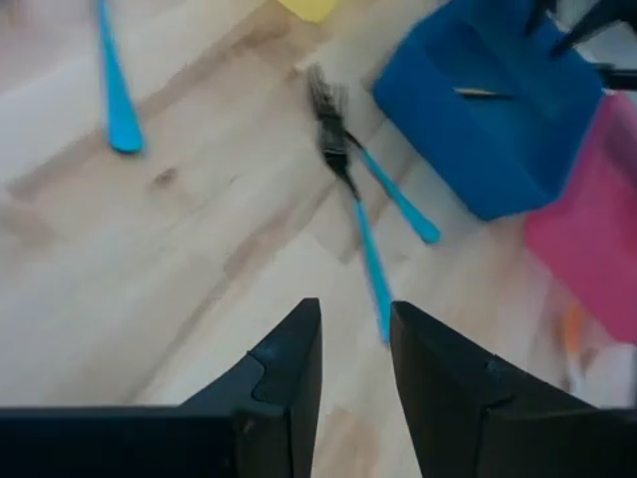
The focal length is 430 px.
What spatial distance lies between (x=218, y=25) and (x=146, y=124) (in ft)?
0.361

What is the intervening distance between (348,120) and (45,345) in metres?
0.267

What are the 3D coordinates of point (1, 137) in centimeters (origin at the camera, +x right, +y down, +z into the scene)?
(-17.0, -5.4, 22.8)

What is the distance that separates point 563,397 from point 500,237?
372mm

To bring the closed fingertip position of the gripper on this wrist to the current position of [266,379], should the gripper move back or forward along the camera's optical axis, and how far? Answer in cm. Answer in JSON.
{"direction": "back", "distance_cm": 4.4}

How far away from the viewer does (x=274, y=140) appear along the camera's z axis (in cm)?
31.6

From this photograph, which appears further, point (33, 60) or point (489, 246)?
point (489, 246)

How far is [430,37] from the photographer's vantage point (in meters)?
0.449

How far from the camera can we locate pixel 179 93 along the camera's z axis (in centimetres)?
29.0

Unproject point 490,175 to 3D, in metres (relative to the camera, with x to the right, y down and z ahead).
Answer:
(0.145, -0.053, 0.362)

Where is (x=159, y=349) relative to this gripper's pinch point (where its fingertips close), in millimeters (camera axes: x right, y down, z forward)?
(-95, 40, 121)

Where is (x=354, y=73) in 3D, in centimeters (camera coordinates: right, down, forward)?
(3.3, -14.7, 38.4)

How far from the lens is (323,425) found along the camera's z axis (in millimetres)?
260

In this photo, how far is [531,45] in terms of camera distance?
510 mm

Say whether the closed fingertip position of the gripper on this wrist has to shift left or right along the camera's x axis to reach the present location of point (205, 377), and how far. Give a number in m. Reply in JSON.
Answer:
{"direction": "left", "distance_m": 0.073}

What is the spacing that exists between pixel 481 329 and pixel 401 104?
0.201 meters

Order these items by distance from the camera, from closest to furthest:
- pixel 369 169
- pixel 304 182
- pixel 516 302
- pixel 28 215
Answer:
pixel 28 215 → pixel 304 182 → pixel 369 169 → pixel 516 302

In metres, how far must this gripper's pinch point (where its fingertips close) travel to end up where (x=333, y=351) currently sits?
0.179

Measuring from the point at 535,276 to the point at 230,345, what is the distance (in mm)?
307

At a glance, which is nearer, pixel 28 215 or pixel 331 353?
pixel 28 215

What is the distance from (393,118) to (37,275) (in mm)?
297

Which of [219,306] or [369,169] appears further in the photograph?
[369,169]

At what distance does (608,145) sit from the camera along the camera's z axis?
1.834ft

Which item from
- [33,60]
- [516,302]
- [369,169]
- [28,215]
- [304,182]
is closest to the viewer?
[28,215]

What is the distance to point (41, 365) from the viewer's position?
0.203 m

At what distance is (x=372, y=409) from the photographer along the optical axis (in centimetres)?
27.9

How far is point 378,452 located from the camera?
0.271m
